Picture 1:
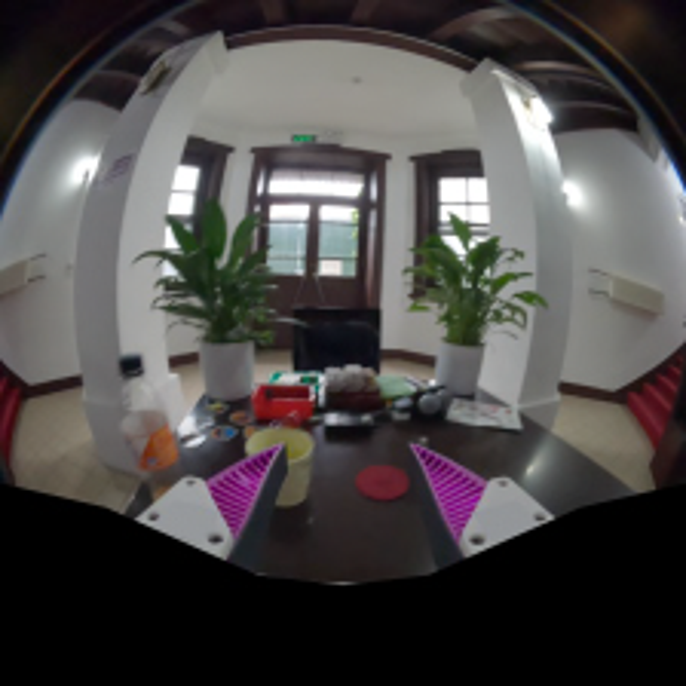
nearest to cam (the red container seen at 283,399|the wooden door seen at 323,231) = The red container
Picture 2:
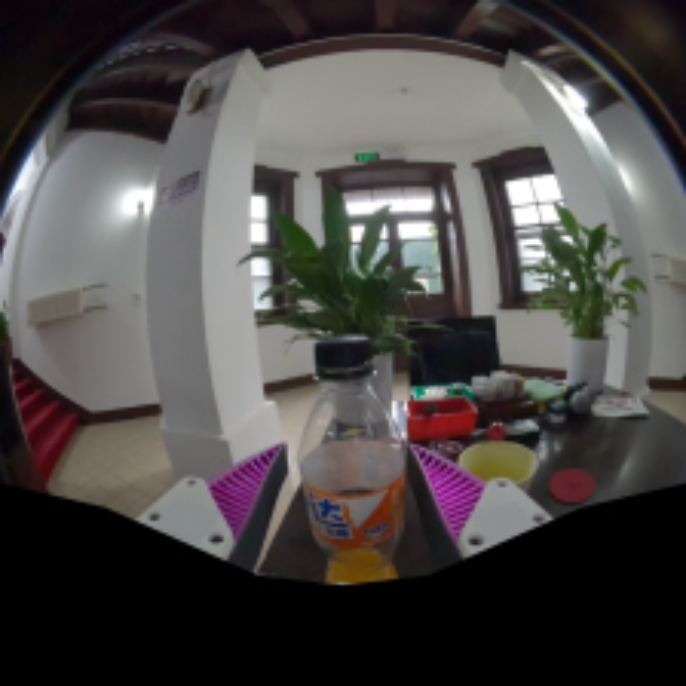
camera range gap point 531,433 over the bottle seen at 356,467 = 25cm
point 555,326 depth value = 240cm
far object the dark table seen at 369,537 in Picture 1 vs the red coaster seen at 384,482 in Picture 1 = The red coaster
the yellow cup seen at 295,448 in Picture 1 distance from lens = 28cm
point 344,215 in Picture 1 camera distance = 357cm
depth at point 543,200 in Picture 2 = 224cm
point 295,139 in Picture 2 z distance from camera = 280cm
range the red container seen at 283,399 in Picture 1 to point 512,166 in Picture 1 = 155cm
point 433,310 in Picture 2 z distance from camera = 354cm
